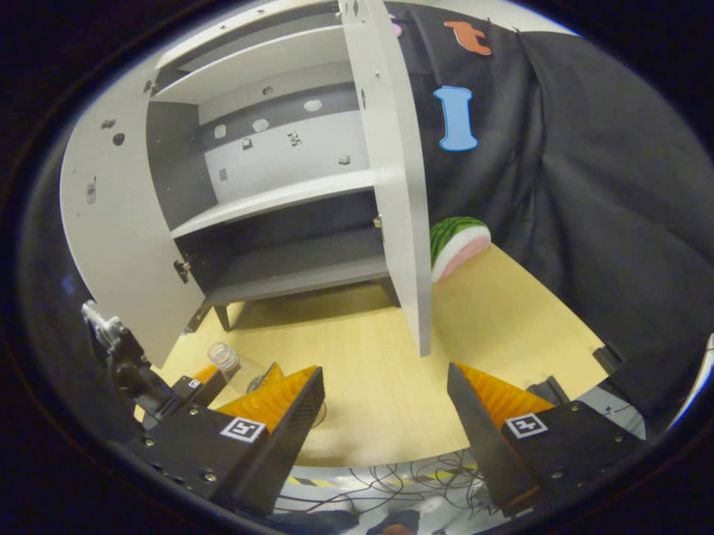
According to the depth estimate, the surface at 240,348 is 50.1 centimeters from the camera.
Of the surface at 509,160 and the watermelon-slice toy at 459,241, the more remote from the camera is the surface at 509,160.
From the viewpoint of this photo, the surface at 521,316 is 42.0 centimeters away.
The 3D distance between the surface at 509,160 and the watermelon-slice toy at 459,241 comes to 49.3 centimeters.
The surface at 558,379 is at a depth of 26.1 centimeters.
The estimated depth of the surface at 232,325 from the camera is 58.2 centimeters.
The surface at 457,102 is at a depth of 56.5 centimeters.
